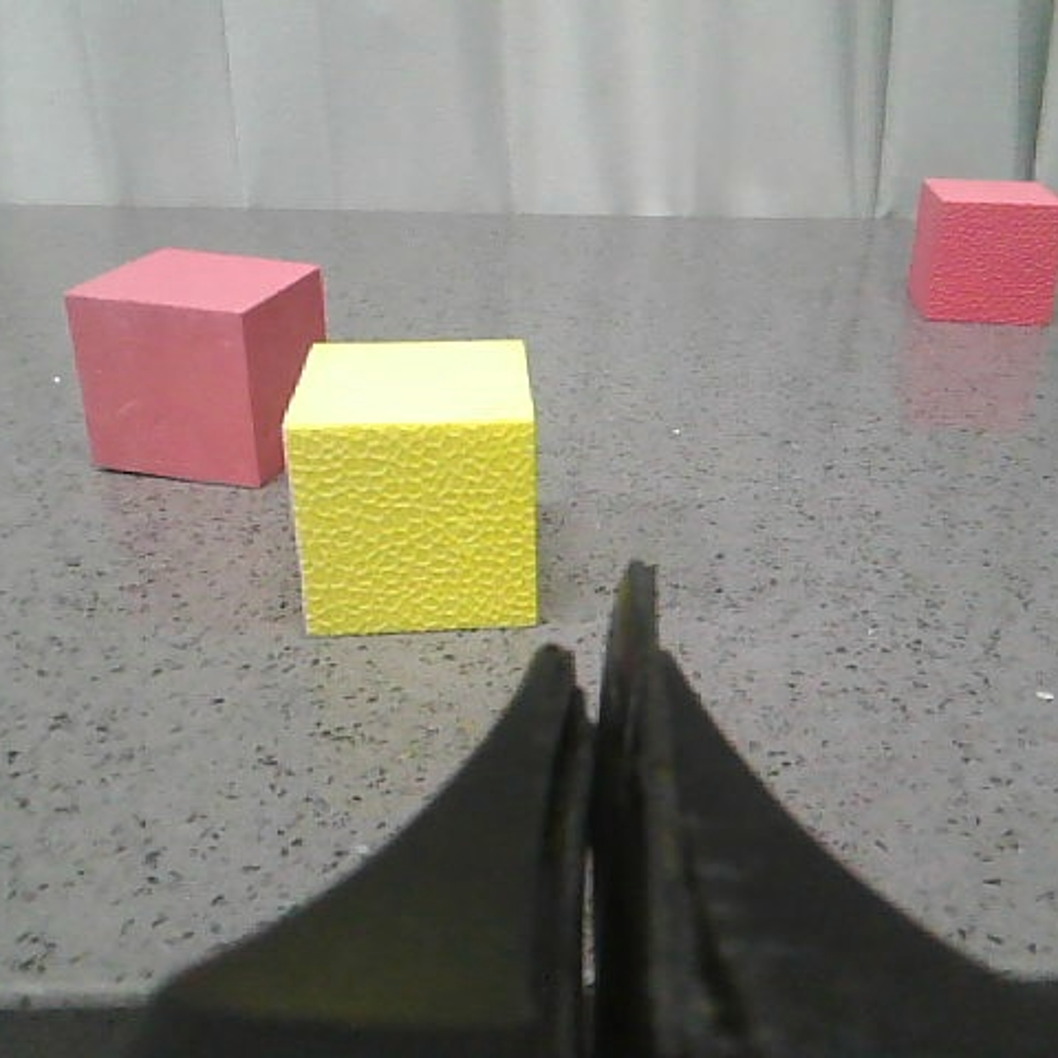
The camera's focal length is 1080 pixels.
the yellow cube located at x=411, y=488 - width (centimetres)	5.9
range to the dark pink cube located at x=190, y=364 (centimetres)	34.3
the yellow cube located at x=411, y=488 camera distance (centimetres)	26.6
